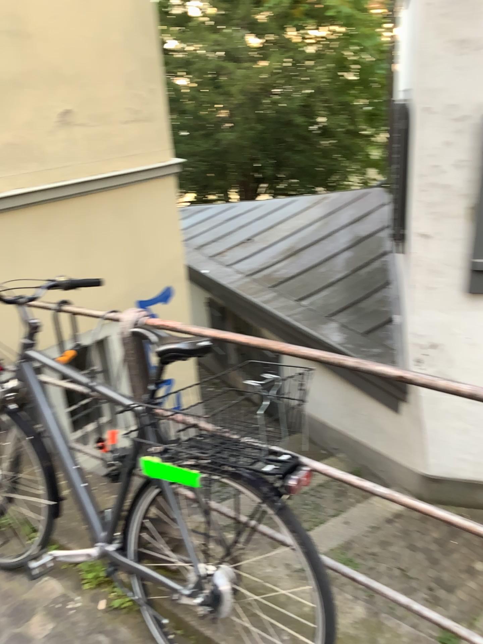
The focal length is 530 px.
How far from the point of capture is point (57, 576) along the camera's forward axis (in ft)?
6.62

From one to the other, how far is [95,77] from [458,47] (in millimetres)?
2500

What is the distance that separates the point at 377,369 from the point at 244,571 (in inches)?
41.5

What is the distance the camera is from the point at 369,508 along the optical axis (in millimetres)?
4559

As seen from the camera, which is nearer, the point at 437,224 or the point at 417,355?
the point at 437,224

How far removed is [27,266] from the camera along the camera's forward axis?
3.83m

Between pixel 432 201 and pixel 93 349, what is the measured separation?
9.55 ft

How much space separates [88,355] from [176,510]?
10.0 feet

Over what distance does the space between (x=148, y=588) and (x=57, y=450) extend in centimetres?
55

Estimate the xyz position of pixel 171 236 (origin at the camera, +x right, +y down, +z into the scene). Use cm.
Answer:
(-65, -76, 482)

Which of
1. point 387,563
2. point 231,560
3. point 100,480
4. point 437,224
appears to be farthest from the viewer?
point 387,563

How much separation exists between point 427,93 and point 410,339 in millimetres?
1780

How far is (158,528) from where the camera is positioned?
5.75 ft

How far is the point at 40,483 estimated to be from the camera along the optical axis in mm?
2348

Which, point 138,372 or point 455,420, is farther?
point 455,420

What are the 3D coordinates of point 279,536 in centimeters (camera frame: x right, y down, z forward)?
(14, 80, 199)

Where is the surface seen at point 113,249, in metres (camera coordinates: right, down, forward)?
(-1.06, -0.58, 4.39)

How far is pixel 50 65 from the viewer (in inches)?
144

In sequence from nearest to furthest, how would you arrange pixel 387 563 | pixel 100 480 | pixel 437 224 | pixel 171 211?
pixel 100 480
pixel 437 224
pixel 387 563
pixel 171 211

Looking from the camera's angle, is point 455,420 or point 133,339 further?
point 455,420

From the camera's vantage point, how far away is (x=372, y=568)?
13.3 ft

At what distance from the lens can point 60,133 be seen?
3.82m

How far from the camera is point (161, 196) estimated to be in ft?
15.2
